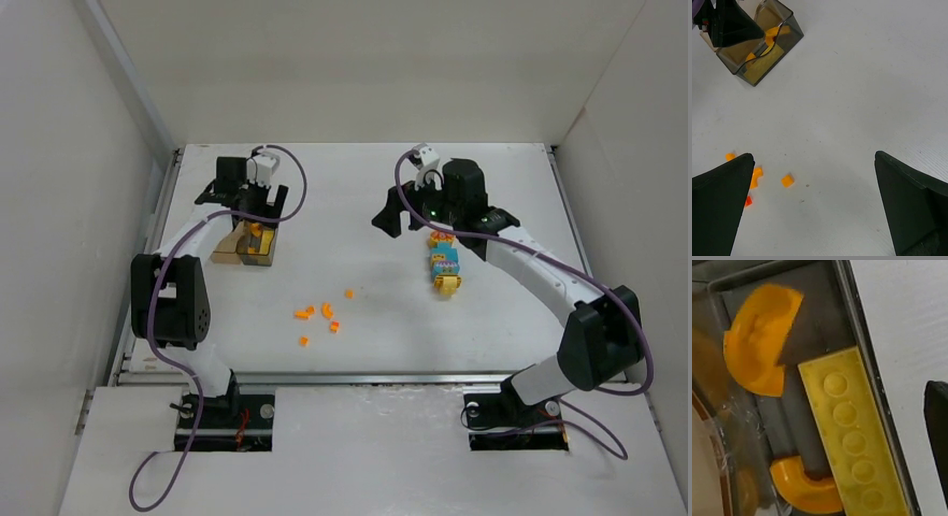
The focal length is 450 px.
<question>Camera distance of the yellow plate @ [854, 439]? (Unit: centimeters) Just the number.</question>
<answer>23.5</answer>
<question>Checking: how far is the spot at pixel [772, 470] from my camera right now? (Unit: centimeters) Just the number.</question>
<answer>24.8</answer>
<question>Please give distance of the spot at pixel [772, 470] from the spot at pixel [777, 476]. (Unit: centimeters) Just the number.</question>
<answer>0.4</answer>
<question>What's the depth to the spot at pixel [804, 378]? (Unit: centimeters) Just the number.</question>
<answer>23.0</answer>
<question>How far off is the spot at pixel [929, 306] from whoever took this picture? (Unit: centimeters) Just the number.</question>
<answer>23.3</answer>
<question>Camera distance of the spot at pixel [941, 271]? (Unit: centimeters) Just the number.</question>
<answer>22.9</answer>
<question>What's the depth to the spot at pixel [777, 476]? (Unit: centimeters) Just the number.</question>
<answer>24.8</answer>
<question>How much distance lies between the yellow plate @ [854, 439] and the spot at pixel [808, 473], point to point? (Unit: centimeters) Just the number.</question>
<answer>3.6</answer>
